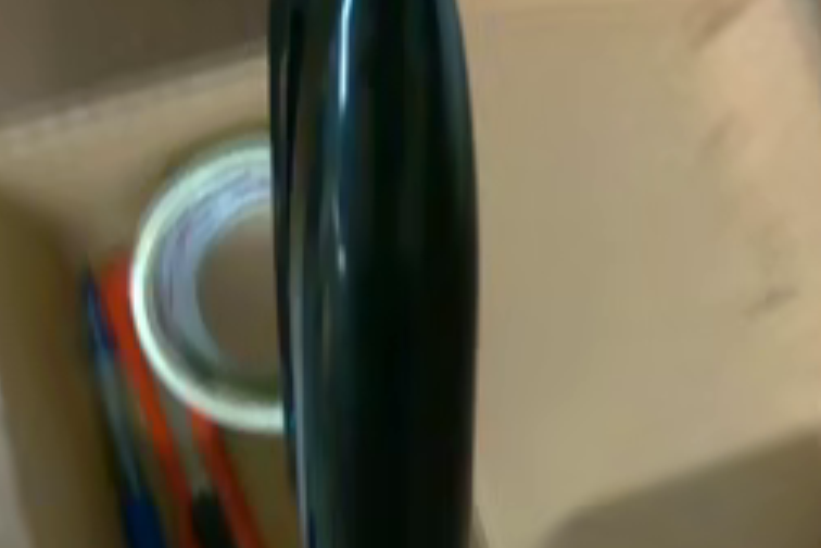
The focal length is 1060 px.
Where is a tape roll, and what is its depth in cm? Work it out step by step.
Position in the image: (210, 334)
Endpoints: (196, 154), (210, 414)
Apparent size = √((210 - 196)² + (414 - 154)²) = 260 px
Real size ≈ 9.1 cm
Depth = focal length · real size / apparent size = 1060 · 9.1 / 260 = 37.1 cm
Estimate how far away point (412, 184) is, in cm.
7.0
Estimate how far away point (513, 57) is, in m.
0.397
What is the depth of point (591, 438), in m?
0.403
